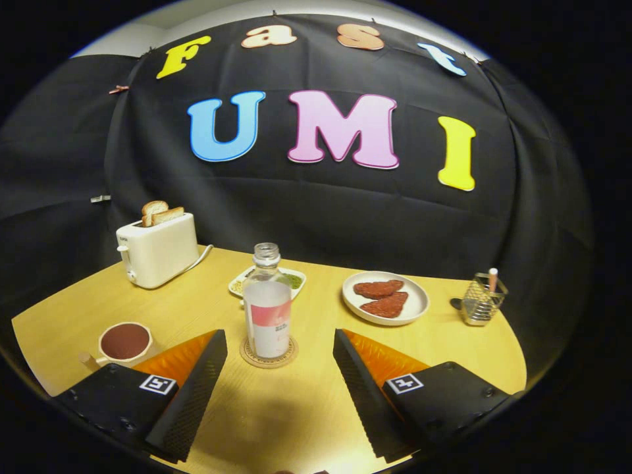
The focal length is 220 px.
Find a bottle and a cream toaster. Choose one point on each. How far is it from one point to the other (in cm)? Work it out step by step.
Bottle: at (268, 284), depth ≈ 22.2 cm
Cream toaster: at (160, 251), depth ≈ 46.7 cm
Difference in the image plane ≈ 28.9 cm
Depth difference = 46.7 - 22.2 = 24.5 cm
Total distance = sqrt(difference in the image plane^2 + depth difference^2) = sqrt(28.9^2 + 24.5^2) = 37.9 cm
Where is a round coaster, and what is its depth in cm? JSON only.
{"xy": [276, 363], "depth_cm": 27.0}
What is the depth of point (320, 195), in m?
0.654
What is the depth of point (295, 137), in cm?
60.5
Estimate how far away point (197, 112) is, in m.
0.637
